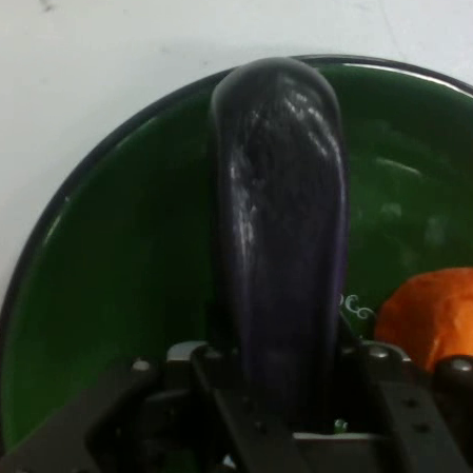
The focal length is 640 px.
Q1. Which is nearer in depth, the eggplant seen at (281, 231) or the green plate seen at (102, 283)?
A1. eggplant

Q2. I'd like to know the width of the eggplant seen at (281, 231). Use centimeters. Just the number.
A2. 3.2

Q3. Work out how long the eggplant seen at (281, 231) is. Use centimeters. Just the number.
A3. 8.9

